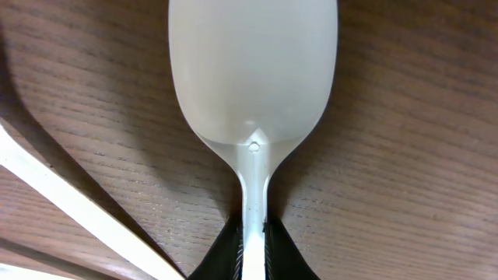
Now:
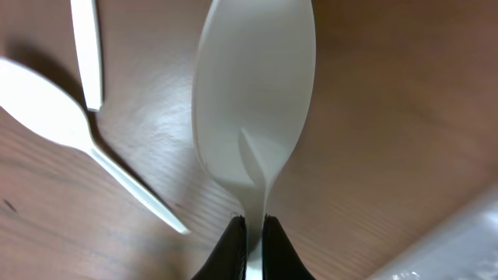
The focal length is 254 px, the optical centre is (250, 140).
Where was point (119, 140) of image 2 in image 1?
[21, 235]
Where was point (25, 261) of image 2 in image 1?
out of view
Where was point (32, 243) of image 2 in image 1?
out of view
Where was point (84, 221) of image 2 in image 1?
out of view
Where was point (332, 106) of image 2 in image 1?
[435, 70]
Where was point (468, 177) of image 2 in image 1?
out of view
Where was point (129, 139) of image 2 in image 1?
[36, 230]
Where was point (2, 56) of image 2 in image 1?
out of view
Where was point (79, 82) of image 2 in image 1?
out of view
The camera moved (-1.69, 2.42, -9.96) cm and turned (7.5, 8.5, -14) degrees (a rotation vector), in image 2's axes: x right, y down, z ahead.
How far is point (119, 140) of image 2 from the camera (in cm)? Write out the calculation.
Match in image 1: (21, 235)
Lens distortion: small
Without the rotation = (21, 235) rotated by (-7.5, -8.5, 14) degrees = (-100, 217)
Shift in x = -100 - 119 = -219 px
Pixels from centre = -100 - 250 = -350 px
Depth = (focal length × move right - pixels from centre × move ahead) / shift = (254 × (-1.69) - (-350) × (-9.96)) / (-219) = (-429.26 - 3486) / (-219) = -3915.26 / (-219) = 17.9 cm
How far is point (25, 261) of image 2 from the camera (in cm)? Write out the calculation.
Match in image 1: out of view, so can't triangulate
Depth ≈ 23.6 cm
